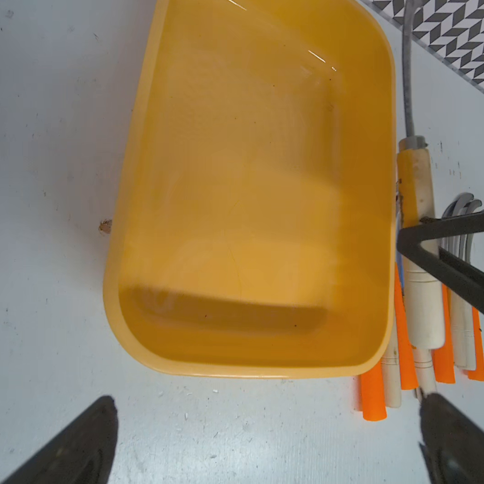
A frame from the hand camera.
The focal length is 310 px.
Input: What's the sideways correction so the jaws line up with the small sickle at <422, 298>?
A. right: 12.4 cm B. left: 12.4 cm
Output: A. right: 12.4 cm
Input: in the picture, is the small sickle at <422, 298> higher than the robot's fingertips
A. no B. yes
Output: B. yes
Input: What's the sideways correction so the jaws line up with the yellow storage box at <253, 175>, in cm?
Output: Right: 1.1 cm.
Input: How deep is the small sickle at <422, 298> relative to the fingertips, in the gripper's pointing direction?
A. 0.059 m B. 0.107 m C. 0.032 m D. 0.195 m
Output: B. 0.107 m
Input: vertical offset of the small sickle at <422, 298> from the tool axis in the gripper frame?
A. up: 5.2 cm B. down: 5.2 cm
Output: B. down: 5.2 cm
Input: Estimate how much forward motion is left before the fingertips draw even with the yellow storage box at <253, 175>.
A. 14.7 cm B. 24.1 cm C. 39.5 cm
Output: B. 24.1 cm
